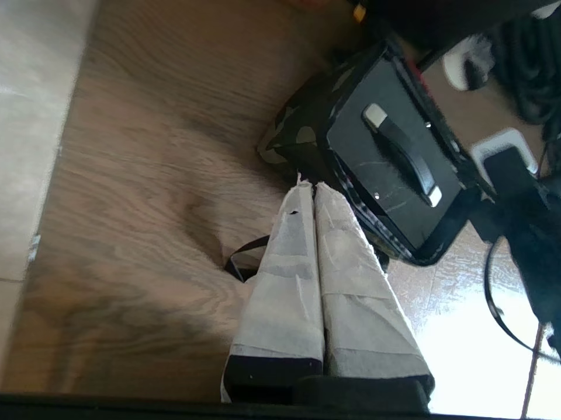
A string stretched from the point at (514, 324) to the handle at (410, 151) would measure 692 millimeters.
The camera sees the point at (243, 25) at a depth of 597 millimeters.
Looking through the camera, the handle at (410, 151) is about 543 millimeters away.
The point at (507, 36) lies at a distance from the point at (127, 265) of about 860 millimeters.
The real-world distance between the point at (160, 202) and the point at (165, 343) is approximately 216 millimeters.
